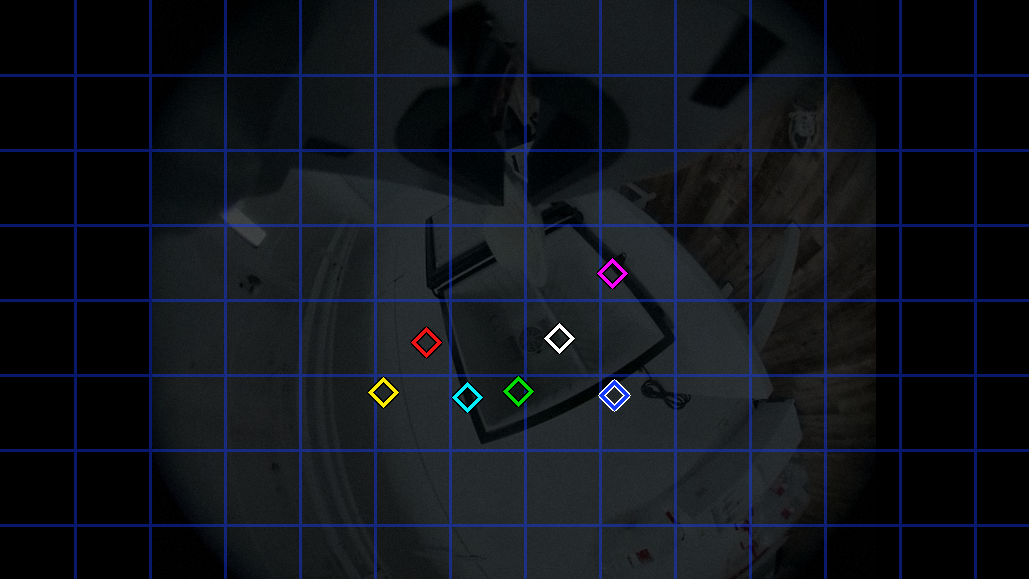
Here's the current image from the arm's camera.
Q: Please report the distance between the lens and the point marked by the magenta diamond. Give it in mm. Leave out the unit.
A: 379
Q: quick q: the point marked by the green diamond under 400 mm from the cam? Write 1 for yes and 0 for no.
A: 0
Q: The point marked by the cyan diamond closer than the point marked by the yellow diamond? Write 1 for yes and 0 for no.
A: 1
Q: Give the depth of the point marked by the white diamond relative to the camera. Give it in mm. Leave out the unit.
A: 545
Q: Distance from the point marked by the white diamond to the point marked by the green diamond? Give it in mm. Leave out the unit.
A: 216
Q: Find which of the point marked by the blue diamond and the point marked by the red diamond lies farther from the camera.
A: point marked by the red diamond
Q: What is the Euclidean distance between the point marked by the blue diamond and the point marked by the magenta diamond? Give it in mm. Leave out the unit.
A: 517
